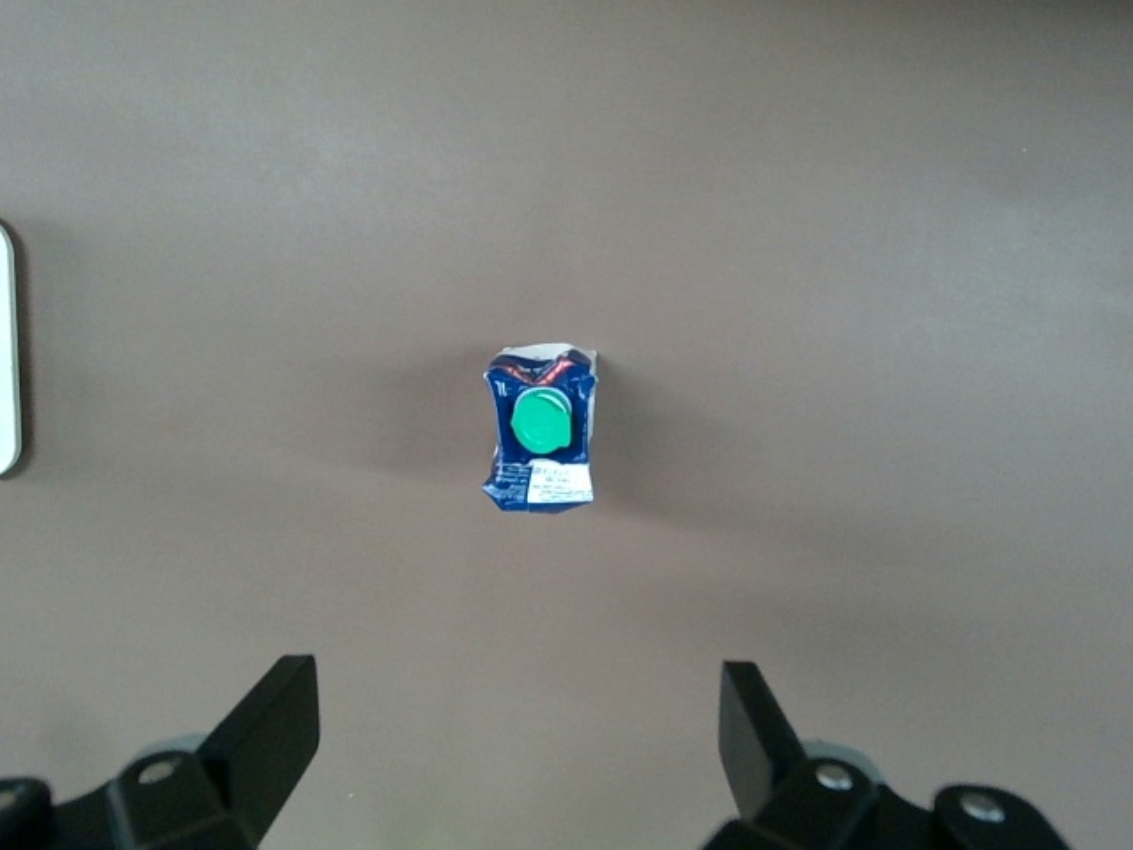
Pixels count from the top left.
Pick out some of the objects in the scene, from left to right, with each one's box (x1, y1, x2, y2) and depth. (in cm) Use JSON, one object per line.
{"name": "white plastic object", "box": [0, 227, 21, 475], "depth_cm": 54.9}
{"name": "blue carton with green cap", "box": [483, 344, 598, 514], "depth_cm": 35.7}

